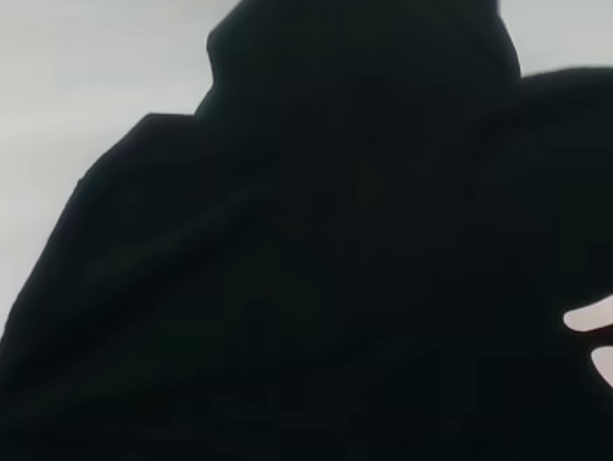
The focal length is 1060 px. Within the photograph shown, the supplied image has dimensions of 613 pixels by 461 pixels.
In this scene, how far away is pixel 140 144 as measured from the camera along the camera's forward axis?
504 mm

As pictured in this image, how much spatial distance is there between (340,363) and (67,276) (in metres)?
0.117

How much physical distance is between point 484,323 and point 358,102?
0.170 meters

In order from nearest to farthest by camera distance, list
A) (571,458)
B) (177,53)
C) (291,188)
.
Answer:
(571,458) < (291,188) < (177,53)

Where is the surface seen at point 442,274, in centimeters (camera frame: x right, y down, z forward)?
(5.3, 1.7, 41.6)

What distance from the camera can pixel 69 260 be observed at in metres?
0.430

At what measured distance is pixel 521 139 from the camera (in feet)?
1.648

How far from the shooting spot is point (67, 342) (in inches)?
15.28

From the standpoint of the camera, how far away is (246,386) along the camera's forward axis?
0.366 m

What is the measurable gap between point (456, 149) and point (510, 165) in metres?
0.028

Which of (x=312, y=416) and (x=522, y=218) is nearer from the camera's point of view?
(x=312, y=416)

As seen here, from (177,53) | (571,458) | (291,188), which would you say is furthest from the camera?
(177,53)

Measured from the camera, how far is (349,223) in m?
0.450

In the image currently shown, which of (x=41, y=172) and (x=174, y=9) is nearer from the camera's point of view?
(x=41, y=172)

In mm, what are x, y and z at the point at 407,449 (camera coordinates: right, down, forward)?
(32, 69, 337)

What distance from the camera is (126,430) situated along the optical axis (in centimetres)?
35.1

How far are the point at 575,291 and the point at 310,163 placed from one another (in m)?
0.144

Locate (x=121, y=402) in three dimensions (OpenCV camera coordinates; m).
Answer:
(-0.060, 0.056, 0.362)

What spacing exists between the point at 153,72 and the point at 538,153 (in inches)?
9.00

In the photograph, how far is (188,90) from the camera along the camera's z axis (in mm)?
579

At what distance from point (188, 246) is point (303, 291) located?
0.056 meters

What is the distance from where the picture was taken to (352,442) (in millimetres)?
342

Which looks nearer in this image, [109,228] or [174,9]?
[109,228]
